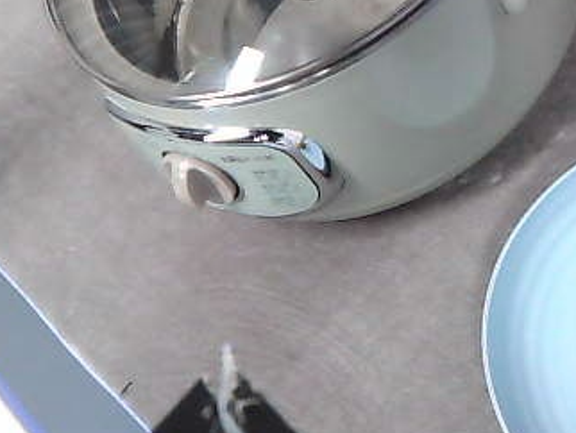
(1) Is the distance from the camera to the point at x=530, y=371 smaller than the distance from the camera to the point at x=127, y=15? Format: JSON
Solution: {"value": true}
(2) I need to know: is the point at x=380, y=67 nearer the camera than the point at x=276, y=287 is? Format: JSON
Solution: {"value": true}
(3) camera-to-point at x=285, y=294 minus camera-to-point at x=474, y=4? Give it in inches. Format: JSON
Solution: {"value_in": 4.3}
(4) Range to the point at x=423, y=176? Give it in inches. Format: JSON
Solution: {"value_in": 14.9}
(5) Calculate the distance from the point at x=127, y=15 to the point at x=423, y=176. Give it in inches. Format: JSON
Solution: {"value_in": 7.1}
(6) How far from the point at x=530, y=371 is the point at x=276, y=287? Give it in inches. Format: JSON
Solution: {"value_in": 5.4}
